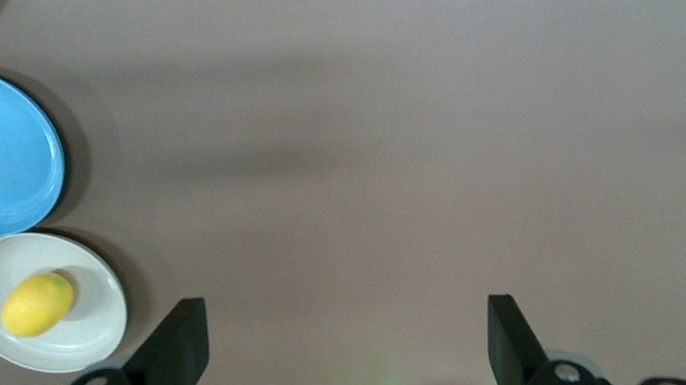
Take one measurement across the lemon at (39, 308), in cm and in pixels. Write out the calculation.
Physical size ≈ 6.1 cm
Edge pixels: (17, 285), (55, 324)
Size in the image = √((55 - 17)² + (324 - 285)²) = 54 px
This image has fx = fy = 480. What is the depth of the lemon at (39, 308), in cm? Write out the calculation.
Depth = focal length · physical size / size in the image = 480 · 6.1 / 54 = 54.2 cm
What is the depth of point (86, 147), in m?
0.54
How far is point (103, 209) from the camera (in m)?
0.56
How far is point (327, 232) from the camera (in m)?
0.57
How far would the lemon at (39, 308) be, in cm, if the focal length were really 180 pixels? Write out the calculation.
Depth = focal length · physical size / size in the image = 180 · 6.1 / 54 = 20.3 cm
